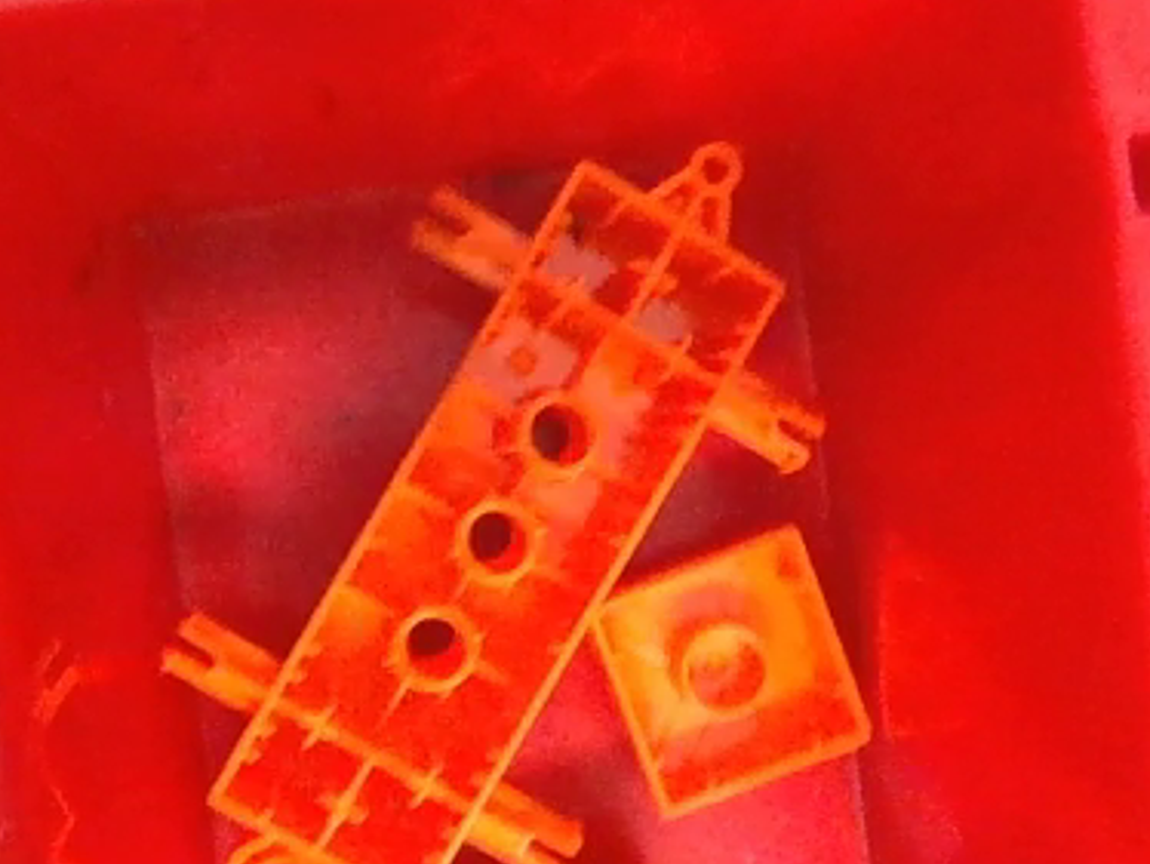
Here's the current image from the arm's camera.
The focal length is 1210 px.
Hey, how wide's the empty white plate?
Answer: This photo doesn't show any empty white plate.
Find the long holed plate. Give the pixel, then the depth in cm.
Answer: x=499, y=536, 16.1 cm
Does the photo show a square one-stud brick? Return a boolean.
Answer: true
